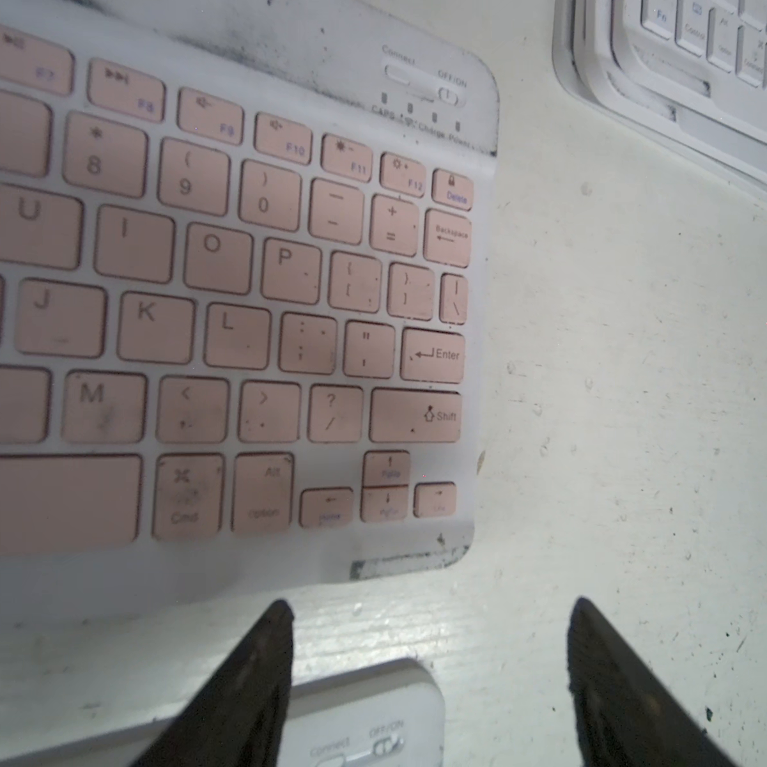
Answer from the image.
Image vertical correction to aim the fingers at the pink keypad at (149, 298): up
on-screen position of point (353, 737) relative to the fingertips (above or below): below
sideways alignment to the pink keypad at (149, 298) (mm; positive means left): 60
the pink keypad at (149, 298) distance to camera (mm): 93
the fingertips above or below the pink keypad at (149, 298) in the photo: below
